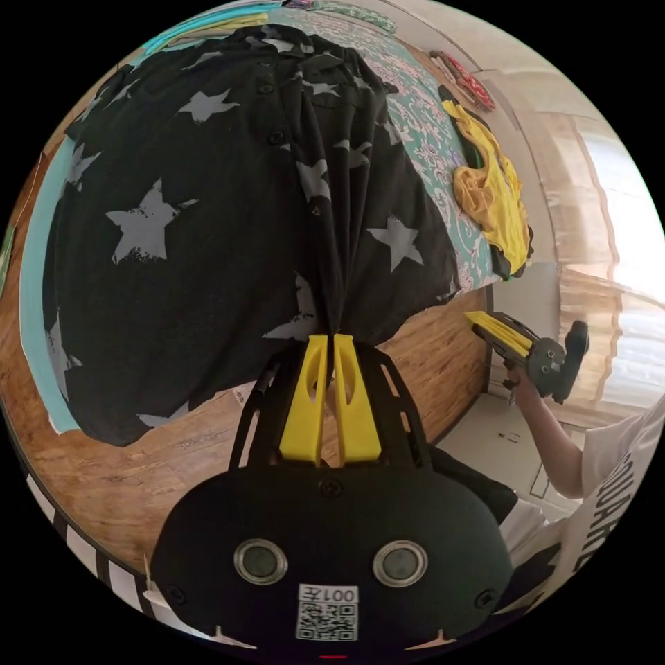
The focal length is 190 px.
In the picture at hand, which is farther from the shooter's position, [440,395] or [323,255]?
[440,395]

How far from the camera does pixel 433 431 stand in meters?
1.563

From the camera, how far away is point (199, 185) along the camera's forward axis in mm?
121

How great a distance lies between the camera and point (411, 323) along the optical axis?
117.9cm

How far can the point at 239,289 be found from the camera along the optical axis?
0.153 metres

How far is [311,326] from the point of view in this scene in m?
0.189

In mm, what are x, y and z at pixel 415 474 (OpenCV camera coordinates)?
(25, 42, 48)

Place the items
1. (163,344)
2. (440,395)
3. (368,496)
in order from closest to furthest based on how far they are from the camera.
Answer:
1. (368,496)
2. (163,344)
3. (440,395)

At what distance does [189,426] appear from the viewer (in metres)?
0.641

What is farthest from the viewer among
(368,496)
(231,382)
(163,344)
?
(231,382)

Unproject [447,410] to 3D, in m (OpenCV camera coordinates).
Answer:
(1.079, 0.699, 1.617)

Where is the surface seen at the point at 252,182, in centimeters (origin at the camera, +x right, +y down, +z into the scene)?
(-7.8, -14.7, 14.2)

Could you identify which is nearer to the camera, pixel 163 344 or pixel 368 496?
pixel 368 496

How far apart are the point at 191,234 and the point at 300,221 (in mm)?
101

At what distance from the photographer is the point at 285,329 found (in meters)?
0.179

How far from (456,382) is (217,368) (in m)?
1.980

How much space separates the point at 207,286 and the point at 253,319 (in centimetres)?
5.0

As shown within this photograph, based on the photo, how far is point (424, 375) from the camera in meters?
1.331

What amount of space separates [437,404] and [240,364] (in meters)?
1.747

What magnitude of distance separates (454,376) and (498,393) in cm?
93.6

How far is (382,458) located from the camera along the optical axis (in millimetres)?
60

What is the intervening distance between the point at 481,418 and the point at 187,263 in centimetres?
247.1

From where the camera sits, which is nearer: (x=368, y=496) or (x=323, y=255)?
(x=368, y=496)
